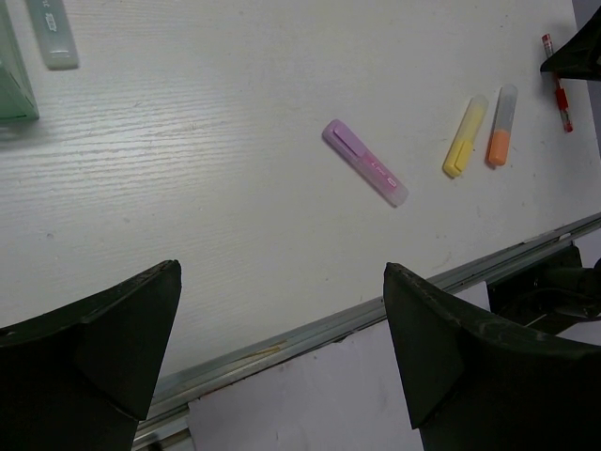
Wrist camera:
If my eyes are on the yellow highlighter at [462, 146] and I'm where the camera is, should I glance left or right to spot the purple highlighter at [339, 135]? Left.
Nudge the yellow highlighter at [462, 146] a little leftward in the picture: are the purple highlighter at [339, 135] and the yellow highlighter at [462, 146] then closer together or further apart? Closer together.
